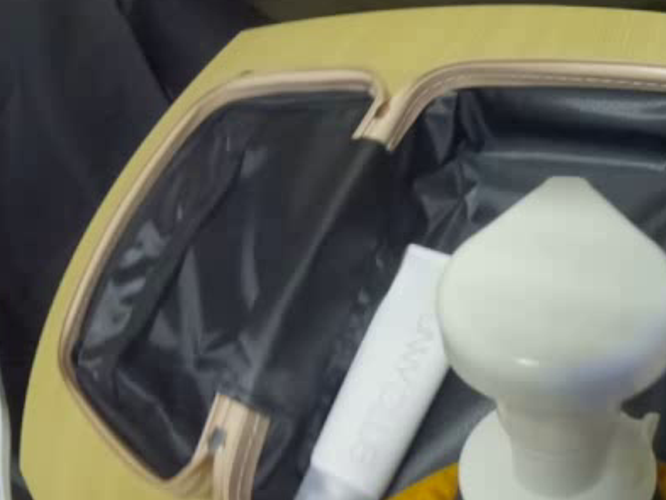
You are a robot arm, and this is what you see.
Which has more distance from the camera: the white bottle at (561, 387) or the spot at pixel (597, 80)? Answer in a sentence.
As for the spot at pixel (597, 80) and the white bottle at (561, 387), the farther away is the spot at pixel (597, 80).
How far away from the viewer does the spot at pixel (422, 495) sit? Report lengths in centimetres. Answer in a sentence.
From the viewpoint of this photo, the spot at pixel (422, 495) is 12.4 centimetres away.
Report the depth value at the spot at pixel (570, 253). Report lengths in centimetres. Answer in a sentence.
The distance between the lens and the spot at pixel (570, 253) is 7.5 centimetres.
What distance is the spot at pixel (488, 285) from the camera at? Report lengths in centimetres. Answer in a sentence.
Seen from the camera, the spot at pixel (488, 285) lies at a depth of 7.6 centimetres.
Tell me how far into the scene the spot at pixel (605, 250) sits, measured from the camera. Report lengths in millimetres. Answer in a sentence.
Looking through the camera, the spot at pixel (605, 250) is about 73 millimetres away.
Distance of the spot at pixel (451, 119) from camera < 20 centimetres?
no
